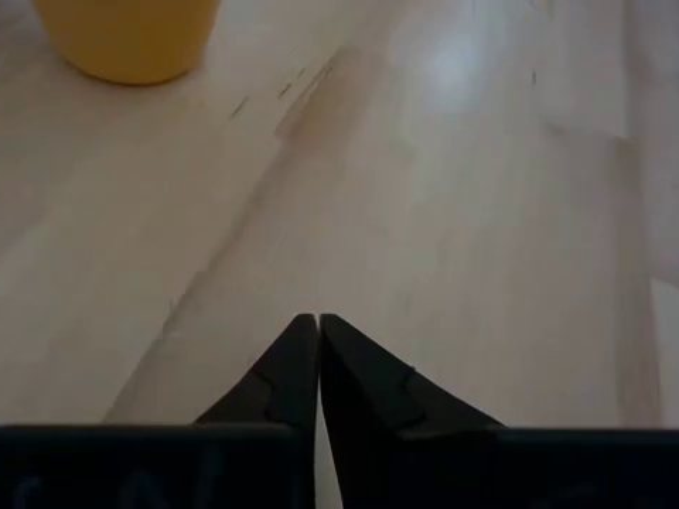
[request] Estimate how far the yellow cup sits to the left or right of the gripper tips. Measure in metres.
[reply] 0.059 metres to the left.
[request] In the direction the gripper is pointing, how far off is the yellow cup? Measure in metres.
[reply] About 0.068 metres.
